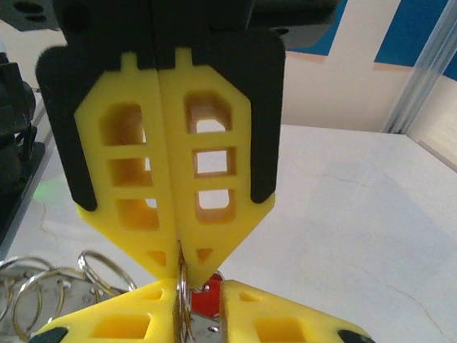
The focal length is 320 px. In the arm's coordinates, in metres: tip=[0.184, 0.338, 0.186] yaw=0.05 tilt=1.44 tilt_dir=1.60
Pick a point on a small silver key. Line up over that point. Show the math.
Small silver key: pixel (184, 310)
Where the gripper would land: (201, 294)
Gap right in the image ≈ -0.005 m
Gap up in the image ≈ -0.007 m
Image right, in the arm's axes = (cos(yaw), sin(yaw)) = (cos(0.05), sin(0.05)) = (0.999, 0.050)
Image up, in the arm's axes = (-sin(yaw), cos(yaw)) = (-0.050, 0.999)
Move = gap right · image right + gap up · image up = -0.005 · (0.999, 0.050) + (-0.007) · (-0.050, 0.999) = (-0.005, -0.007) m
New position = tip + move = (0.184, 0.338) + (-0.005, -0.007) = (0.179, 0.331) m
Length of the move = √((-0.005)² + (-0.007)²) = 0.009 m
Lined up before the move (within 0.02 m)? 0.009 < 0.02, so yes
